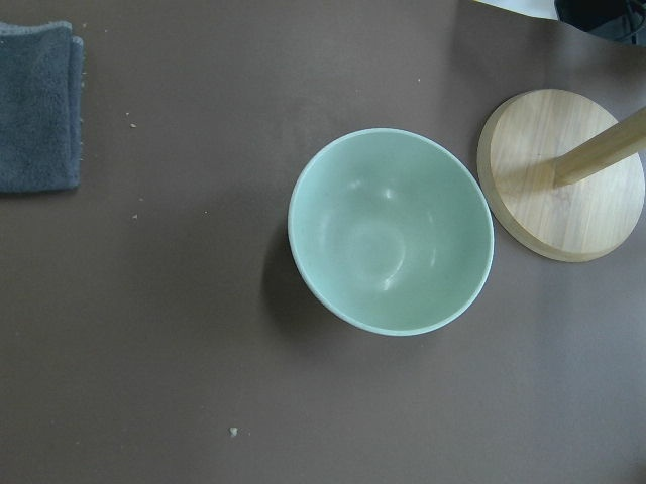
How much is the width of the pale green bowl at (391, 229) (meters)? -> ~0.132 metres
